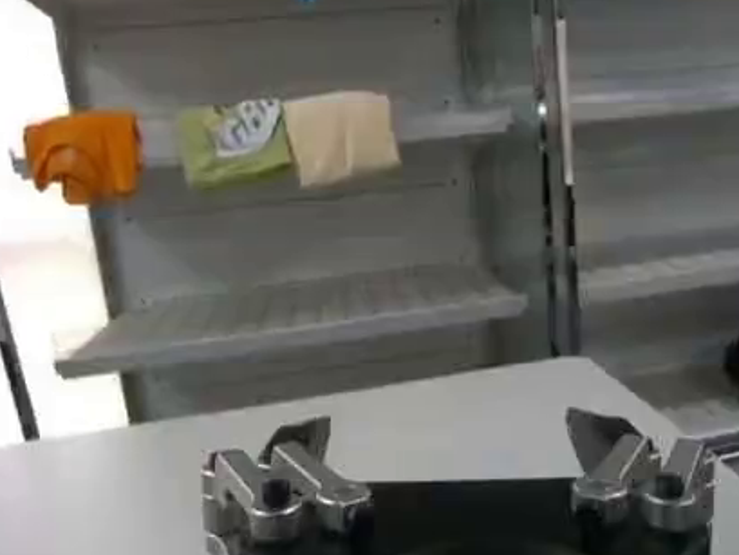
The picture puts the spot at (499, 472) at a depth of 1.5 feet.
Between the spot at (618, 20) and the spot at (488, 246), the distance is 2.2 feet.
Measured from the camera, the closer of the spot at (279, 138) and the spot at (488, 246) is the spot at (279, 138).
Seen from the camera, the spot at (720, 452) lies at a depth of 3.9 feet.
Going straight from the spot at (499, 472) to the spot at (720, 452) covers 3.3 feet.
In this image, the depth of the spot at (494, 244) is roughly 4.7 feet.
